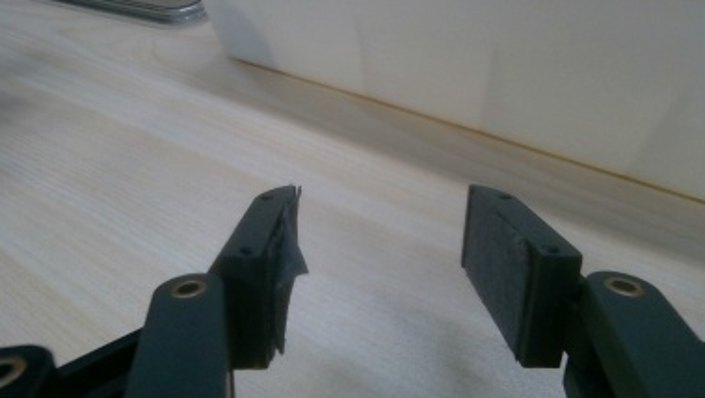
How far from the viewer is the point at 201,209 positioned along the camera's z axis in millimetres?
177

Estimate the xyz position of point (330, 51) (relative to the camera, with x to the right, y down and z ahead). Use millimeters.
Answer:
(-10, -69, 187)

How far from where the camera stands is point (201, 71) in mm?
241

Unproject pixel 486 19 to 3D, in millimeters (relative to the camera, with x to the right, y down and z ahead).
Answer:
(45, -61, 135)

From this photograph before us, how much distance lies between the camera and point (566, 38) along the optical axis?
127 millimetres

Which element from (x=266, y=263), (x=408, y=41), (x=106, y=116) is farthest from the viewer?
(x=106, y=116)

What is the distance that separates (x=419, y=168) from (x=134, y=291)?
0.410ft

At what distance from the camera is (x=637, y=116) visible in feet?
0.444

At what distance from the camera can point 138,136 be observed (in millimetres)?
213

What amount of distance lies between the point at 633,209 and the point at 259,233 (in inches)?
5.53

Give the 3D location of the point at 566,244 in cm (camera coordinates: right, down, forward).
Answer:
(3.8, 0.8, 7.2)

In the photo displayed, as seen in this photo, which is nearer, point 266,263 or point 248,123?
point 266,263

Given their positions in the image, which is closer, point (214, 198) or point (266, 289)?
point (266, 289)

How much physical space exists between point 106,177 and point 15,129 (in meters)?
0.089

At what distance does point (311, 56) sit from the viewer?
19.6 cm

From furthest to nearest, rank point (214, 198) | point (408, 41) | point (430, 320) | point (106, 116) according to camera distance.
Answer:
point (106, 116)
point (214, 198)
point (408, 41)
point (430, 320)

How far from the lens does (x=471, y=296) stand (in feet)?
0.454

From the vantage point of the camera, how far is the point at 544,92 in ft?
0.479

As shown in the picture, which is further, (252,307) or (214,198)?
(214,198)

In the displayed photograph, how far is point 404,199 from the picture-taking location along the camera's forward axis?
0.165 m

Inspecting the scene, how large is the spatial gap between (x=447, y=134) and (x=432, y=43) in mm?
44

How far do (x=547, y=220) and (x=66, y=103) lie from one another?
0.272 metres

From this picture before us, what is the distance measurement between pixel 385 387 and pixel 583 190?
4.11 inches
